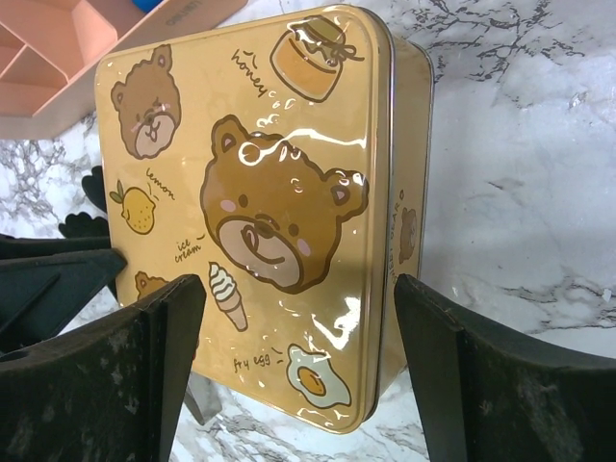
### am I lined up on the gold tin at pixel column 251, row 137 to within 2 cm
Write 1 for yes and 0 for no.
0

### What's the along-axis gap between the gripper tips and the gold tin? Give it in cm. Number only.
5.7

